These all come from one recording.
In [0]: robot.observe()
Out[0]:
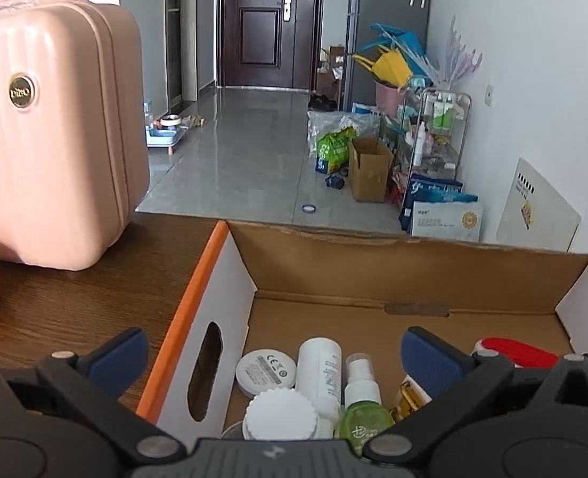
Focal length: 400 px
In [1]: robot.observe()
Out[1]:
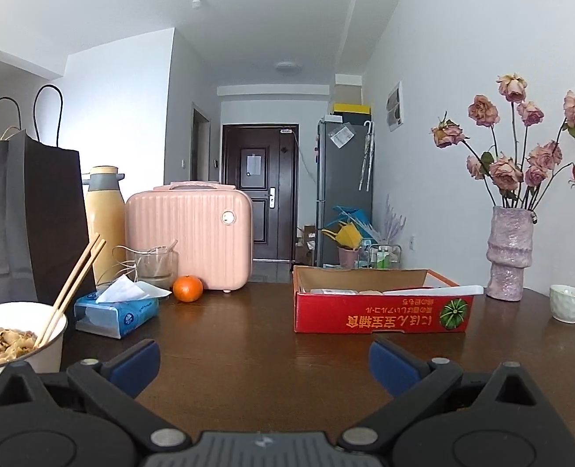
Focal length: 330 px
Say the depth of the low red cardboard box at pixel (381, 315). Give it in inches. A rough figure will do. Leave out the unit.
21

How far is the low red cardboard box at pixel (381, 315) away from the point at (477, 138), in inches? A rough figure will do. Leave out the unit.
45

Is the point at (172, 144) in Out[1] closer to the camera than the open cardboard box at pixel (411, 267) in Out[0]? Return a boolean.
false

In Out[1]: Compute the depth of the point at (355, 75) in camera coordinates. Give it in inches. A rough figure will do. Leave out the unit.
148

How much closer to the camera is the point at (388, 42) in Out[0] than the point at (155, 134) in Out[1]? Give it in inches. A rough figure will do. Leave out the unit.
22

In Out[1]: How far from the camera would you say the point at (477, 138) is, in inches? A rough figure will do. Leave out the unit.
49

